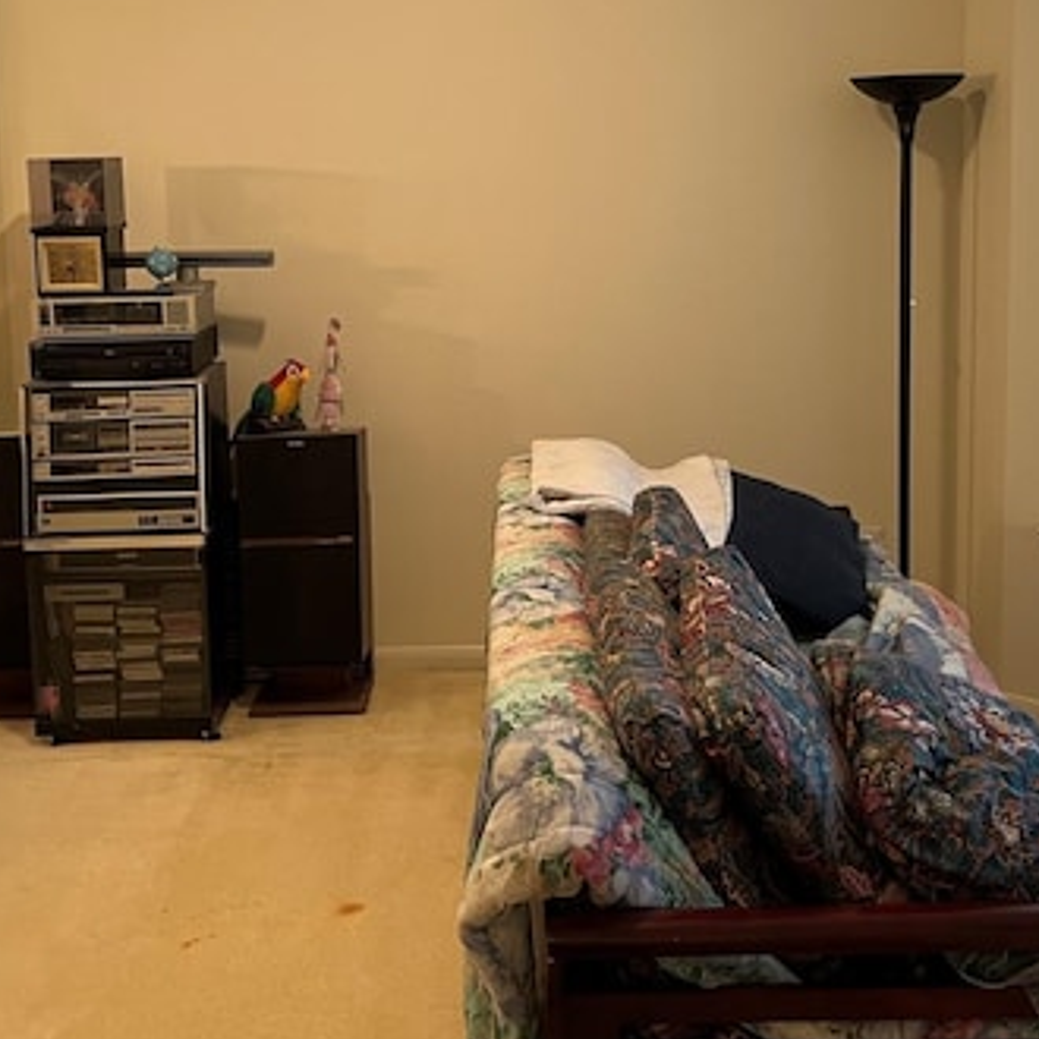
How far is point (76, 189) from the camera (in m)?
3.742
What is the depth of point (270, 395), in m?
3.918
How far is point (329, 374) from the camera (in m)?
3.951
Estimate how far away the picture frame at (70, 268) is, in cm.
370.5
